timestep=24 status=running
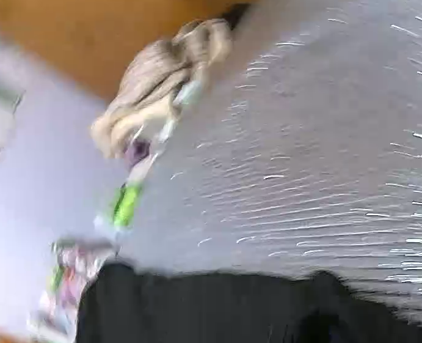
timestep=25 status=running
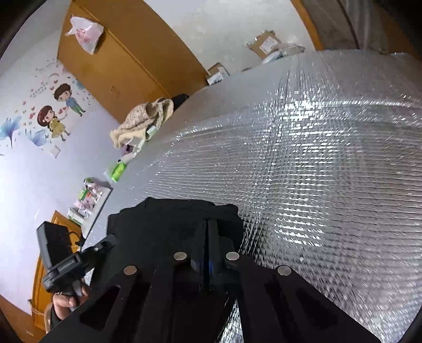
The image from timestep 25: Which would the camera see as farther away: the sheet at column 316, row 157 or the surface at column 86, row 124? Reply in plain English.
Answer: The surface at column 86, row 124.
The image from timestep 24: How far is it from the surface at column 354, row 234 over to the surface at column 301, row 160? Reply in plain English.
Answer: Roughly 0.077 m.
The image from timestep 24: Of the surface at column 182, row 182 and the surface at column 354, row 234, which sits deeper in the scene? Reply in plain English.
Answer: The surface at column 182, row 182.
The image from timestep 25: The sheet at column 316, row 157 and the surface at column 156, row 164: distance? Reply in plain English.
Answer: Roughly 0.293 m.
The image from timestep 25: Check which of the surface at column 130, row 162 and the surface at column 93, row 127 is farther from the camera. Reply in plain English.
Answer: My answer is the surface at column 93, row 127.
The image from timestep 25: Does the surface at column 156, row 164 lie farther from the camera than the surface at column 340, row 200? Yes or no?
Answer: Yes
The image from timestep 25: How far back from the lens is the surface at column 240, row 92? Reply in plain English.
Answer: It's roughly 0.321 m from the lens.
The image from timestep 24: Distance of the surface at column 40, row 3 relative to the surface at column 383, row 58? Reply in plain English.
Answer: Approximately 1.398 m.
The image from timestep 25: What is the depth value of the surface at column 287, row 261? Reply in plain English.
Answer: Around 0.098 m.
